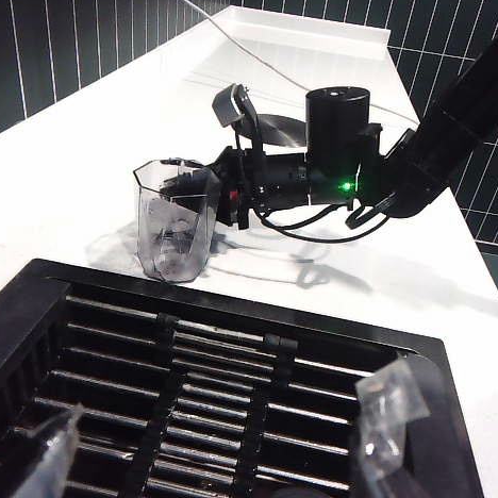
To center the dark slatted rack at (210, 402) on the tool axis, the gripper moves 3 cm left and 26 cm down.
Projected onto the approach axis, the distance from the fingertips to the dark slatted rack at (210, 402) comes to 25 cm.
